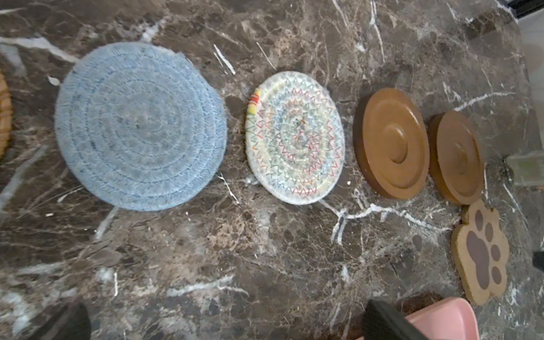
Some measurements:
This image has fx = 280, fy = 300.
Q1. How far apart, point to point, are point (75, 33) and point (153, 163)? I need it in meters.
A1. Around 0.090 meters, point to point.

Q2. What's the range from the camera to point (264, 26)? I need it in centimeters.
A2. Somewhere near 24.1 centimeters.

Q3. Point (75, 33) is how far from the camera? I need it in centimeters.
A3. Roughly 15.2 centimeters from the viewpoint.

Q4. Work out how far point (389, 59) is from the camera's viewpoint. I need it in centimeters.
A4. It's roughly 34.4 centimeters from the lens.

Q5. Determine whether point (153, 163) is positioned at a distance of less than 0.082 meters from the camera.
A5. no

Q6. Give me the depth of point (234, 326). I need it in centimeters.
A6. Point (234, 326) sits about 19.7 centimeters away.

